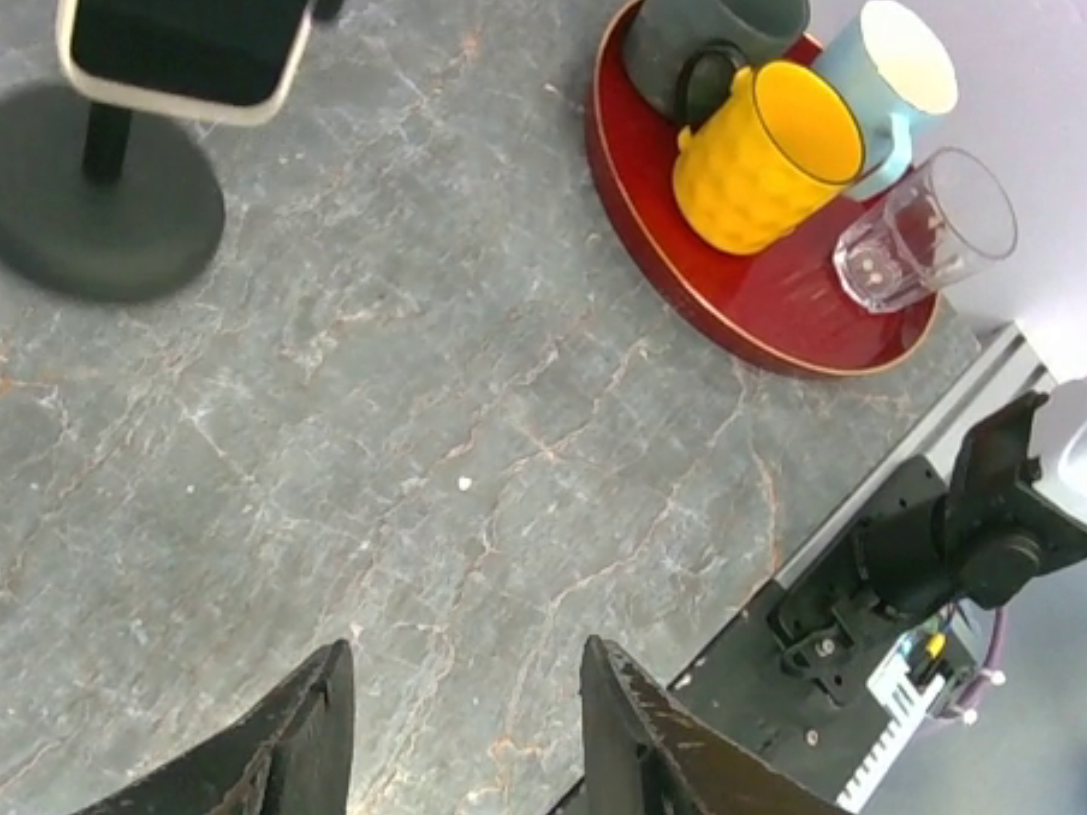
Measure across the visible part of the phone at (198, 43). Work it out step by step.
True size ~ 7.8 cm
Edges: (58, 43), (304, 43)
Size in the image = 304 - 58 = 246 px
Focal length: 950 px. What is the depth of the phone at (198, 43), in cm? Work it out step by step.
Distance = focal length * true size / size in the image = 950 * 7.8 / 246 = 30.1 cm
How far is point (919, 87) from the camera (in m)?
0.57
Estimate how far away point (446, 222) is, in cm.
52.6
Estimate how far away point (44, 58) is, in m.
0.45
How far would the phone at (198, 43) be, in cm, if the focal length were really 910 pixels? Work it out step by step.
Distance = focal length * true size / size in the image = 910 * 7.8 / 246 = 28.9 cm
